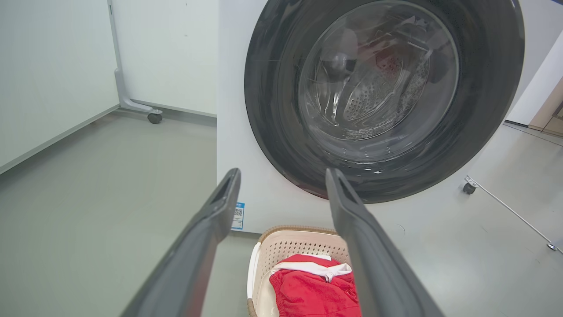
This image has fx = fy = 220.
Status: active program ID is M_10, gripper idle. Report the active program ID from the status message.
The active program ID is M_10.

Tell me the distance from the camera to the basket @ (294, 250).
533 mm.

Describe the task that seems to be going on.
The gripper seems to be handling laundry at a front-loading washing machine.

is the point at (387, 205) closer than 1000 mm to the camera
Yep.

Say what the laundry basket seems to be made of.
Beige plastic

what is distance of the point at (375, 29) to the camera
351 mm.

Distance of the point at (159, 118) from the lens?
1168 mm.

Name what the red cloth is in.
A perforated, light-coloured basket

